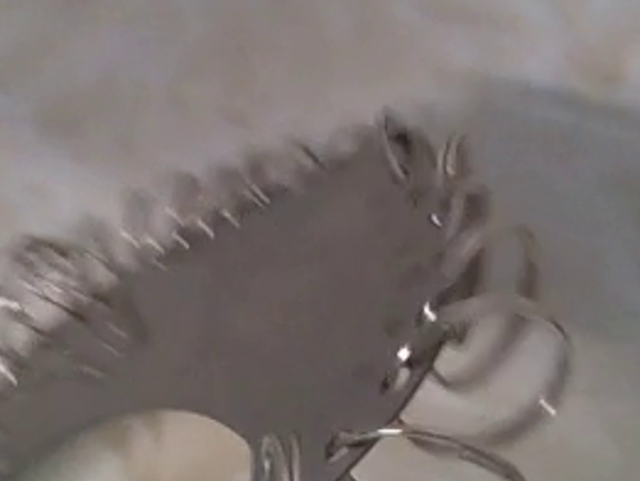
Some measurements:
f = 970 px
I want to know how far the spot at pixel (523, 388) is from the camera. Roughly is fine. 16cm.
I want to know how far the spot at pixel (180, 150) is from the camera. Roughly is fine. 24cm.
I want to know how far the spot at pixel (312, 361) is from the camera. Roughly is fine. 19cm.
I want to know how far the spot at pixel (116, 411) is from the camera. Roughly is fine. 22cm.
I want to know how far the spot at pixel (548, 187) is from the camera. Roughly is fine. 17cm.
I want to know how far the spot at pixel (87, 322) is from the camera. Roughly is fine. 23cm.
